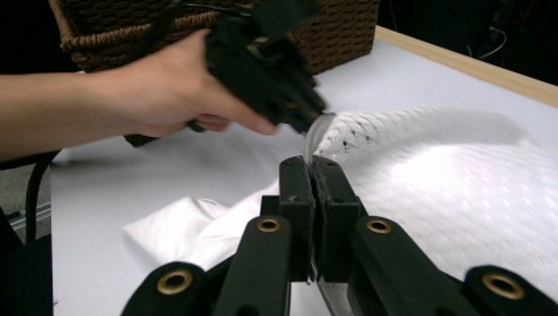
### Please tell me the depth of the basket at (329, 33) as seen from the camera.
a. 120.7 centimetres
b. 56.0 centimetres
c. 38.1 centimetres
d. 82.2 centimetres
c. 38.1 centimetres

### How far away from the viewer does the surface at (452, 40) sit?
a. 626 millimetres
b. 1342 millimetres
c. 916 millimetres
b. 1342 millimetres

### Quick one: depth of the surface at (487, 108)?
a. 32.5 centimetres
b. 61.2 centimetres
a. 32.5 centimetres

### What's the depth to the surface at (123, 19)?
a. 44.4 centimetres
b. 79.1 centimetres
a. 44.4 centimetres

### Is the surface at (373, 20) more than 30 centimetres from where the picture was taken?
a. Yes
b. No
a. Yes

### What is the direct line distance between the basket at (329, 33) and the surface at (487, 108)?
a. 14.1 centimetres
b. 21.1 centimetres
b. 21.1 centimetres

